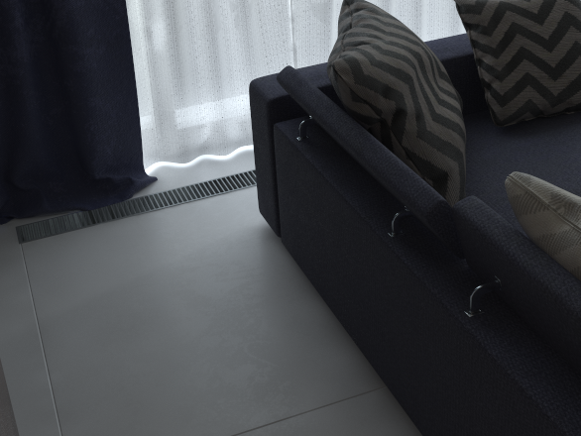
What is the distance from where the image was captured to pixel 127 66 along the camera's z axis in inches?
114

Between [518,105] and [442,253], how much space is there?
2.77 ft

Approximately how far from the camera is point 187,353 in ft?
7.64

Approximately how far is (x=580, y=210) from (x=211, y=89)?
1.79m

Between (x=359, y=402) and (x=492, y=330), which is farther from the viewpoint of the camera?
(x=359, y=402)

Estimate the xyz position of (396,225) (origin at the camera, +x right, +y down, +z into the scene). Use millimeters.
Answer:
(227, 14, 1931)

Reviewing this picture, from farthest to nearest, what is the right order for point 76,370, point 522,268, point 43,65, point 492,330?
point 43,65 → point 76,370 → point 492,330 → point 522,268

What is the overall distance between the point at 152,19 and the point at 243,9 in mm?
316

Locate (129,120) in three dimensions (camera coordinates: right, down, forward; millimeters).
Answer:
(-558, -336, 2994)

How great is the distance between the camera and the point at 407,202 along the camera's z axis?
1.81 meters

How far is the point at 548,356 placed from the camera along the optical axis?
1602 mm

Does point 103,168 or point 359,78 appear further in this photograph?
point 103,168

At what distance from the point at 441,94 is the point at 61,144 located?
1.37m

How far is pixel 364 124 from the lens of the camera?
6.93ft

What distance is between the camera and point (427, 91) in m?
2.21

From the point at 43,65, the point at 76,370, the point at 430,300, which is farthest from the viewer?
the point at 43,65

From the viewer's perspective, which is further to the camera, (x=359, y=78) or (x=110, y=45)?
(x=110, y=45)

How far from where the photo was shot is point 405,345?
6.47 ft

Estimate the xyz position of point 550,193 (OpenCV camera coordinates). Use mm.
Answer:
(458, -45, 1584)

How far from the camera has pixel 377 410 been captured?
83.9 inches

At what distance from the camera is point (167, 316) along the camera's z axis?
8.08 feet

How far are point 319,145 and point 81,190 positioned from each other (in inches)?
42.2

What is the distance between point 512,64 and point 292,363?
106 cm
